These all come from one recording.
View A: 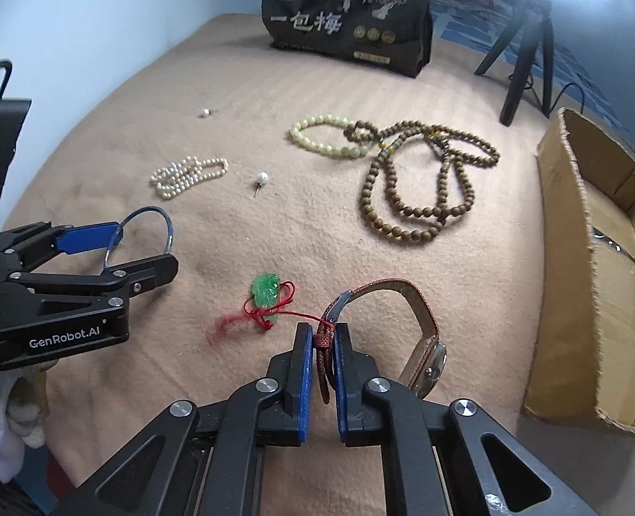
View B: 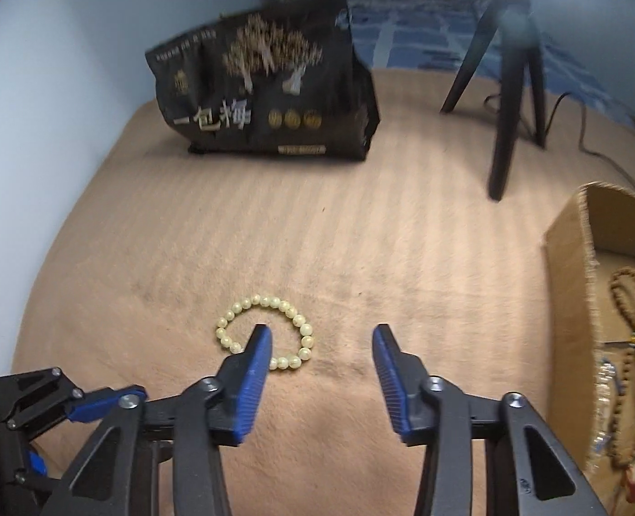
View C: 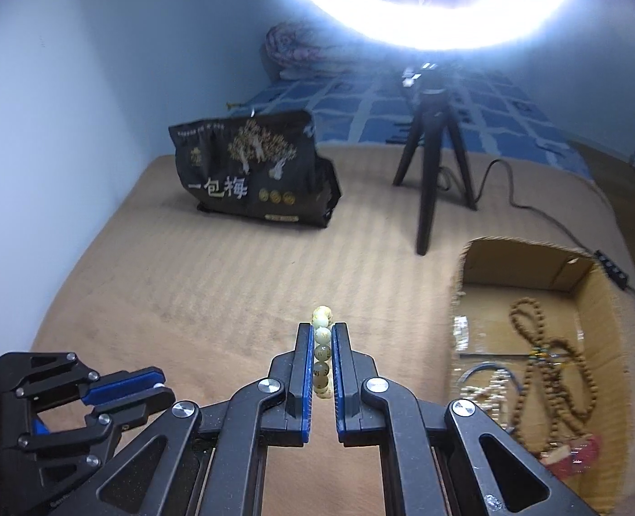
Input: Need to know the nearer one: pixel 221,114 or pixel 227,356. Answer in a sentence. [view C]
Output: It looks like pixel 227,356 is nearer.
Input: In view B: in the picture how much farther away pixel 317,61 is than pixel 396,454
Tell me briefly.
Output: Looks like 1.9 inches.
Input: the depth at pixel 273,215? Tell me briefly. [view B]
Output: Around 8.8 inches.
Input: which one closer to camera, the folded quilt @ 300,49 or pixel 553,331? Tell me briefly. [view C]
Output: Looks like pixel 553,331.
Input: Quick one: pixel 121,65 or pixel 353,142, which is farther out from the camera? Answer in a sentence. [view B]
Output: Pixel 121,65 is more distant.
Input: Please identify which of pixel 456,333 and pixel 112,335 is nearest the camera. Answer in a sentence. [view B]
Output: Pixel 456,333 is closer.
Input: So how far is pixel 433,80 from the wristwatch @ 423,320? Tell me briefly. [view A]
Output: Roughly 11.8 inches in a straight line.
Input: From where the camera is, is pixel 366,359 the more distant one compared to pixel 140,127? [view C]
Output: Nope
